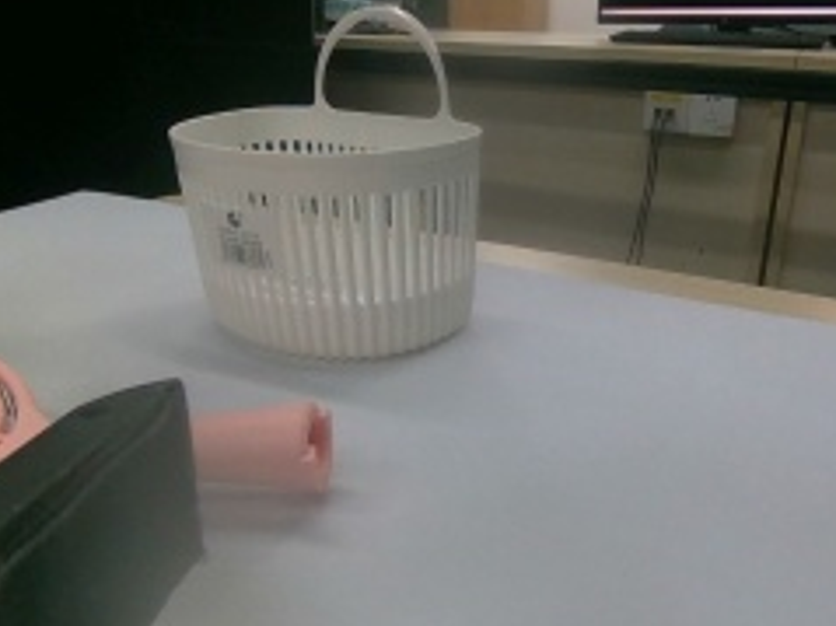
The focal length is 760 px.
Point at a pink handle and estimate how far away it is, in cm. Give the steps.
Pixel: (264, 449)
Edges: (262, 410), (262, 487)
Size in the image = 487 − 410 = 77 px
True size ≈ 2.5 cm
Depth = focal length × true size ÷ size in the image = 760 × 2.5 ÷ 77 = 24.7 cm
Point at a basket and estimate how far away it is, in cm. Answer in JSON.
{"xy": [330, 194], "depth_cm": 32.4}
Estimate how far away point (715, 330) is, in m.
0.399
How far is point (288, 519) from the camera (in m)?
0.258
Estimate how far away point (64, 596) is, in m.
0.062
